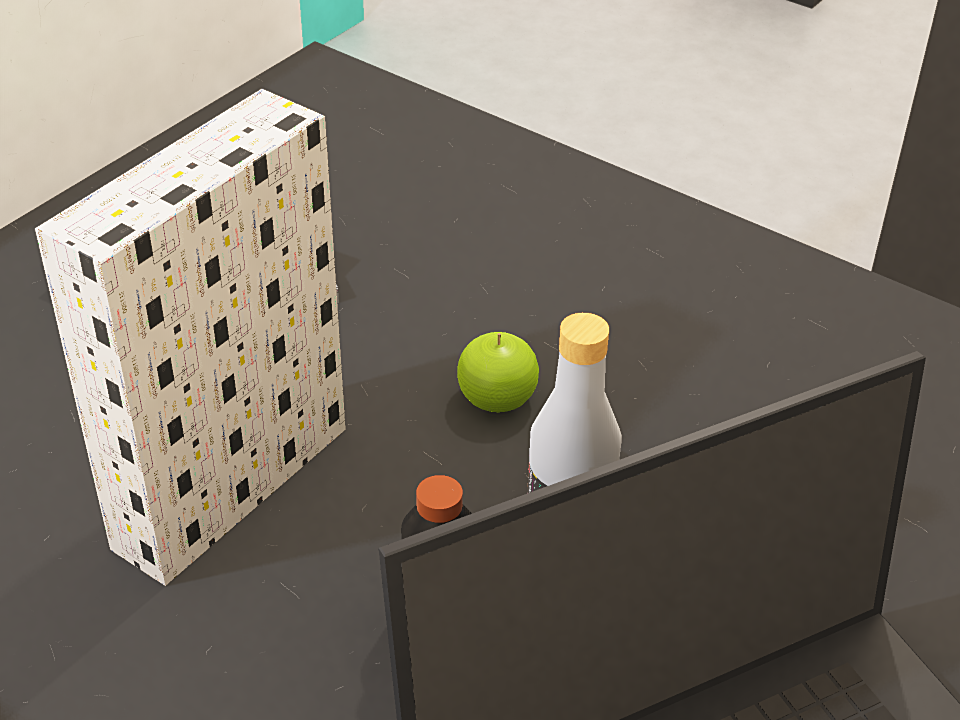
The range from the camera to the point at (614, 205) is 139.0 centimeters.
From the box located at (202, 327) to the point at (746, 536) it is 37.1 centimeters.
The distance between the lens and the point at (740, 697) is 96.1 centimeters.
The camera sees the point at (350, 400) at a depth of 118.4 centimeters.
